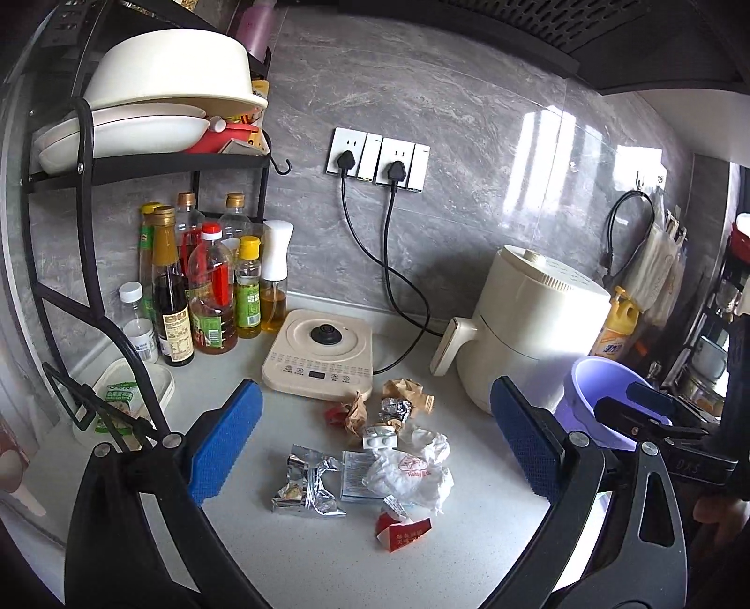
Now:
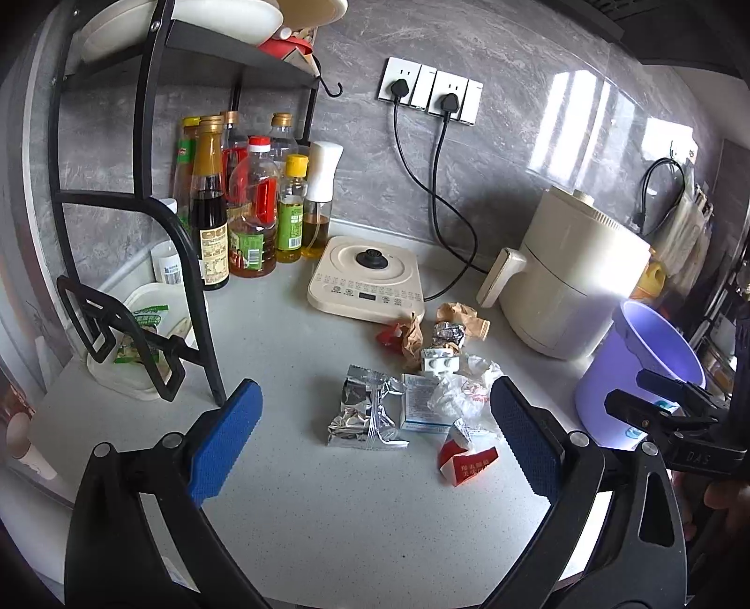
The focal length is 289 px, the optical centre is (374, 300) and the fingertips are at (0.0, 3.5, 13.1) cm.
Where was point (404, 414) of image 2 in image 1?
[342, 489]
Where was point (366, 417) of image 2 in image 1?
[303, 492]
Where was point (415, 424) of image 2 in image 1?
[351, 497]
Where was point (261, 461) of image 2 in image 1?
[217, 523]
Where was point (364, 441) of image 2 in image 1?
[302, 511]
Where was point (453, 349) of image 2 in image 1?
[394, 426]
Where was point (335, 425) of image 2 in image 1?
[277, 497]
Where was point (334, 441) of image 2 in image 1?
[278, 510]
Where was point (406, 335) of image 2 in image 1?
[348, 414]
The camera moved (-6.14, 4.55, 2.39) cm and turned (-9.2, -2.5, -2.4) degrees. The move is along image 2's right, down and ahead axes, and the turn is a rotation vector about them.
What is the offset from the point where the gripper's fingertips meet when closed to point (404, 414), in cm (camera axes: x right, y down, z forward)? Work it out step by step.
In image 1: (342, 489)
Lens distortion: too large to triangulate
Estimated depth ~ 27.0 cm
Right of the camera ~ 3.0 cm
Down from the camera ~ 11.4 cm
From the fingertips = (right, down, depth) - fingertips = (3.0, 11.4, 27.0) - (0.0, 3.5, 13.1) = (3.0, 7.9, 13.9) cm
Between the fingers? no
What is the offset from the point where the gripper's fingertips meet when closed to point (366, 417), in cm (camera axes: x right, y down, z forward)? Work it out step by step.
In image 1: (303, 492)
Lens distortion: too large to triangulate
Estimated depth ~ 24.7 cm
Right of the camera ~ -0.6 cm
Down from the camera ~ 10.6 cm
From the fingertips = (right, down, depth) - fingertips = (-0.6, 10.6, 24.7) - (0.0, 3.5, 13.1) = (-0.6, 7.1, 11.6) cm
Between the fingers? no
